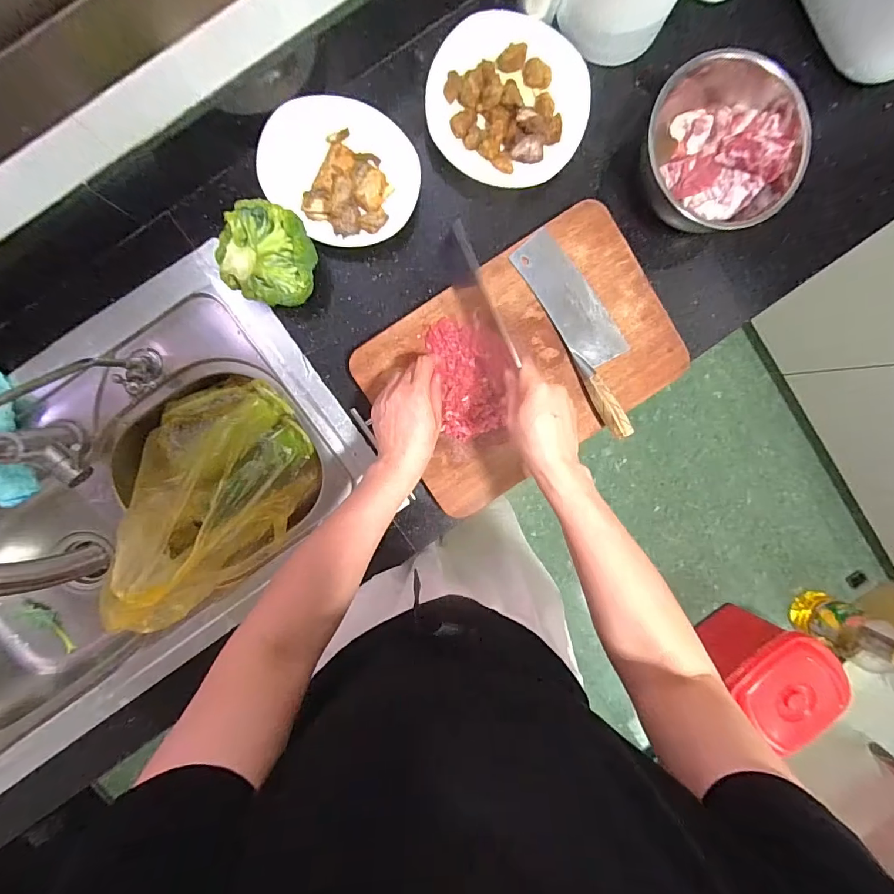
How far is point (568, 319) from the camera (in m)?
0.561
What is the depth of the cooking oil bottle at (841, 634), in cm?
130.4
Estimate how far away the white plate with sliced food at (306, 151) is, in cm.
55.6
